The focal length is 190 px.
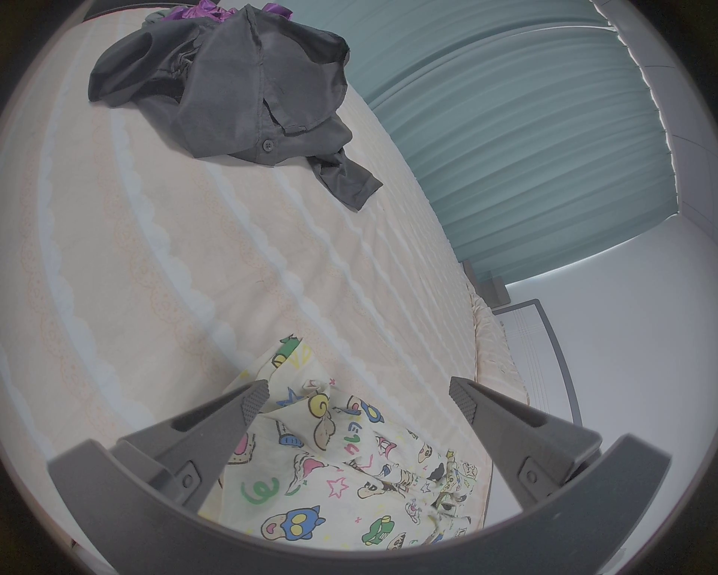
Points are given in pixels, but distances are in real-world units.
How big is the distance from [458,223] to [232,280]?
1.544m

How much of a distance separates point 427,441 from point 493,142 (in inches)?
61.57

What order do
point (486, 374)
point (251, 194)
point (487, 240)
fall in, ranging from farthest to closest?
1. point (487, 240)
2. point (486, 374)
3. point (251, 194)

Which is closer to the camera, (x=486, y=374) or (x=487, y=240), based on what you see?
(x=486, y=374)

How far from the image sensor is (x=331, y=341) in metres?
0.190

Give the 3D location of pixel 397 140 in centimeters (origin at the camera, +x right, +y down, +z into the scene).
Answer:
(26.8, -100.8, 112.2)

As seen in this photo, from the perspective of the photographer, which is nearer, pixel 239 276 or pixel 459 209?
pixel 239 276

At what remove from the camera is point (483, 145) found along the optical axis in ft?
3.114

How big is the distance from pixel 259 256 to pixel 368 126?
773 millimetres

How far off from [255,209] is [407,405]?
317mm

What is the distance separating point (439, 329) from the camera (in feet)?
1.493

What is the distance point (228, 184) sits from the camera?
149mm

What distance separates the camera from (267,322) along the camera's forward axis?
146 mm

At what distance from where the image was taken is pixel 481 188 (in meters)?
1.116

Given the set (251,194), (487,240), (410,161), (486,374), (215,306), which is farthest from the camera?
(487,240)

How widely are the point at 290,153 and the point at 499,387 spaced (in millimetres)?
937

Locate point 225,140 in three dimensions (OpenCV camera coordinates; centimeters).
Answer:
(-12.2, -13.5, 12.9)

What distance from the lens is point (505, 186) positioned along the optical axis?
1.042m

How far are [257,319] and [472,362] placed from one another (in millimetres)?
765

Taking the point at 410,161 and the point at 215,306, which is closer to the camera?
the point at 215,306

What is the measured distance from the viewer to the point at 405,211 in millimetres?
547

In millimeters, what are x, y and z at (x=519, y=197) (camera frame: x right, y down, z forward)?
(1133, -636, 1040)

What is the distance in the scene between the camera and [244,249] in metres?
0.148
